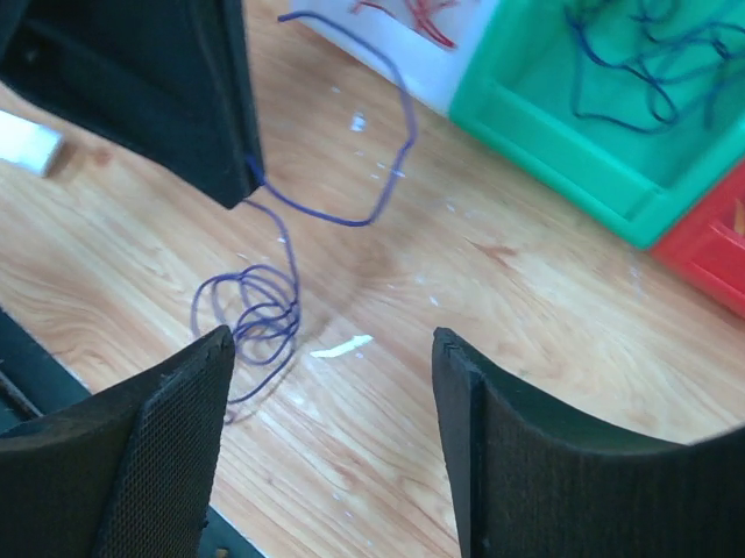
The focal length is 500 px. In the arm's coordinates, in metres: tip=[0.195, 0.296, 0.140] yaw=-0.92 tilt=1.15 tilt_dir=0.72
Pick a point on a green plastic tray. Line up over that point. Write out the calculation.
Green plastic tray: pixel (634, 174)
Spot straight below the gripper: (379, 377)
Gap right in the image ≈ 0.124 m
Gap up in the image ≈ 0.087 m
Image right, in the arm's axes = (cos(yaw), sin(yaw)) = (cos(-0.92), sin(-0.92)) = (0.606, -0.796)
Image up, in the arm's axes = (-sin(yaw), cos(yaw)) = (0.796, 0.606)
Move = gap right × image right + gap up × image up = 0.124 × (0.606, -0.796) + 0.087 × (0.796, 0.606) = (0.144, -0.046) m
Target = tip + move = (0.195, 0.296) + (0.144, -0.046) = (0.339, 0.250) m
Length of the move = √(0.144² + (-0.046)²) = 0.151 m
Already lined up (within 0.02 m)? 0.151 ≥ 0.02, so no
